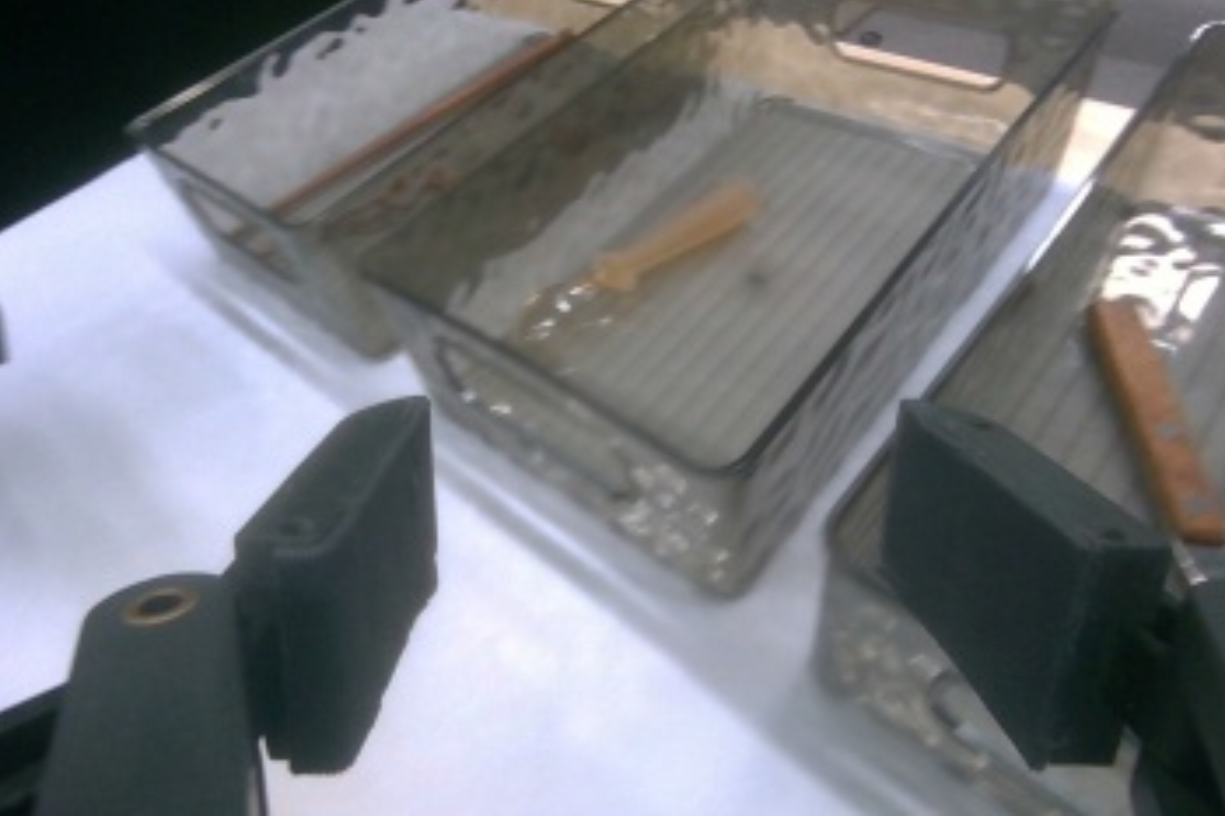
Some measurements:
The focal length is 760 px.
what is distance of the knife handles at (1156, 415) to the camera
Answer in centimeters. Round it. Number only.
24
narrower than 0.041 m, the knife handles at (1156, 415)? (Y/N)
Y
